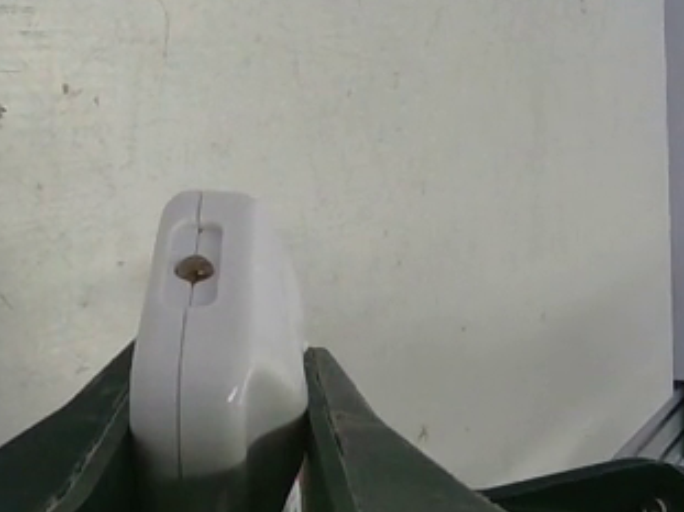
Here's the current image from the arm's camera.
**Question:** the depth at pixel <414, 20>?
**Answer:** around 16 inches

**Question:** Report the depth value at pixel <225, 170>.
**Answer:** around 12 inches

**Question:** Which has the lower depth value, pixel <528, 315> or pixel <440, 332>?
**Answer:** pixel <440, 332>

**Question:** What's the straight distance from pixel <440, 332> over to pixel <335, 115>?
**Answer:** around 5 inches

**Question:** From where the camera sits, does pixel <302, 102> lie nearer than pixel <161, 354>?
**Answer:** no

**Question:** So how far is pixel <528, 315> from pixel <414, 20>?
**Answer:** around 8 inches

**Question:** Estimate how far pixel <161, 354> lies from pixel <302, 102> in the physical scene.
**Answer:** around 10 inches

